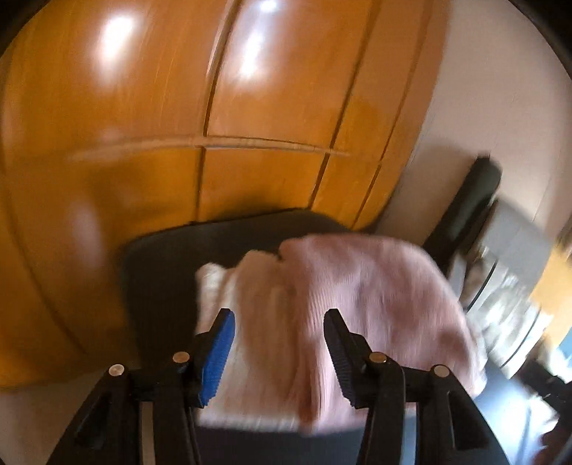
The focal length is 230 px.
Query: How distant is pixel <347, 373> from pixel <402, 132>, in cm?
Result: 103.6 cm
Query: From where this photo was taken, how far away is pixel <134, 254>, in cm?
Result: 31.0 cm
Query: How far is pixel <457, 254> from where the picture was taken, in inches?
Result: 29.3 in
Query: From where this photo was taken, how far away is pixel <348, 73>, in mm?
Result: 445 mm
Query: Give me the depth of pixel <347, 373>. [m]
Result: 0.070 m
